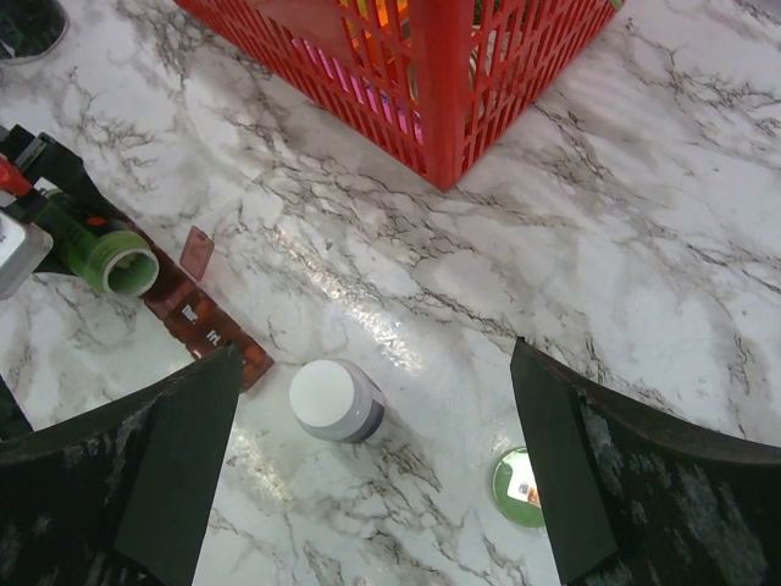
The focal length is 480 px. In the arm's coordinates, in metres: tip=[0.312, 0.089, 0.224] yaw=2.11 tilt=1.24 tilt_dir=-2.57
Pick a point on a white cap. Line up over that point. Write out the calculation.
White cap: pixel (323, 385)
Where the gripper would land: (416, 426)
Gap right in the image ≈ -0.048 m
Gap up in the image ≈ 0.016 m
Image right, in the arm's axes = (cos(yaw), sin(yaw)) = (cos(2.11), sin(2.11)) = (-0.513, 0.858)
Image up, in the arm's axes = (-sin(yaw), cos(yaw)) = (-0.858, -0.513)
Move = gap right × image right + gap up × image up = -0.048 × (-0.513, 0.858) + 0.016 × (-0.858, -0.513) = (0.011, -0.049) m
Goal = tip + move = (0.312, 0.089) + (0.011, -0.049) = (0.323, 0.040) m
Length of the move = √(0.011² + (-0.049)²) = 0.050 m
Lined up already (within 0.02 m)? 0.050 ≥ 0.02, so no
